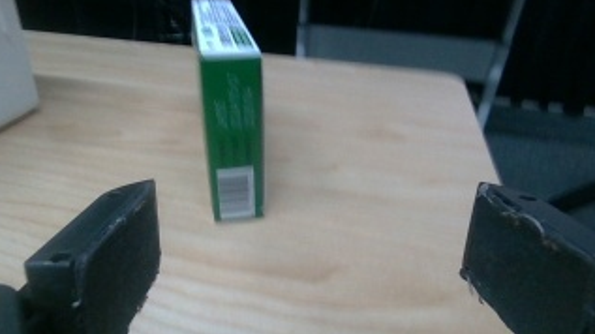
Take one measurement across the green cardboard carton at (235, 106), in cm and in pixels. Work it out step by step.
Physical size ~ 2.9 cm
Edges: (203, 110), (264, 103)
Apparent size = sqrt((264 - 203)**2 + (110 - 103)**2) = 61 px
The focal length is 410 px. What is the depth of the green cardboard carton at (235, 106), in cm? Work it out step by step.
Distance = focal length * physical size / apparent size = 410 * 2.9 / 61 = 19.5 cm
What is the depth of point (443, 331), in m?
0.171
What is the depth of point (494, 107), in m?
1.819
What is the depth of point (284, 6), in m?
1.647
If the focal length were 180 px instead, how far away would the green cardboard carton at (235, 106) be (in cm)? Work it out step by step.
Distance = focal length * physical size / apparent size = 180 * 2.9 / 61 = 8.6 cm
